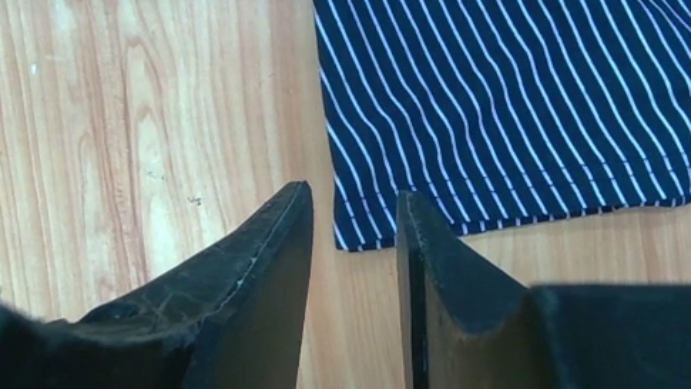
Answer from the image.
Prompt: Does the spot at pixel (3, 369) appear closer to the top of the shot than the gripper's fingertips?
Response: no

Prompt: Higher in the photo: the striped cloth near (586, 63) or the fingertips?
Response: the striped cloth near (586, 63)

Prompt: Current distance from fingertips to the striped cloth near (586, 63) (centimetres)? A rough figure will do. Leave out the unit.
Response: 12

